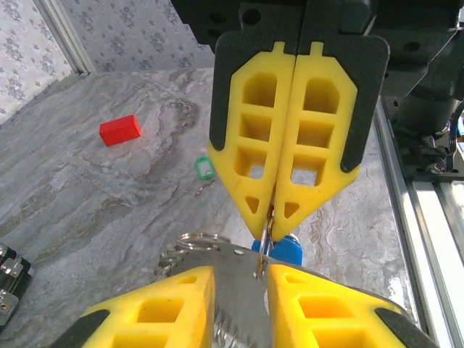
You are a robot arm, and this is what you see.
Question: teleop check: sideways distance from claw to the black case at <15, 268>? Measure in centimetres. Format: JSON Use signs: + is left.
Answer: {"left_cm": 22.9}

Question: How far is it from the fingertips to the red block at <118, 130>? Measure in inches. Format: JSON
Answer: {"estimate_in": 17.3}

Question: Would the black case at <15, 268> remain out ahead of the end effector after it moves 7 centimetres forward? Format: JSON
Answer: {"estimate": true}

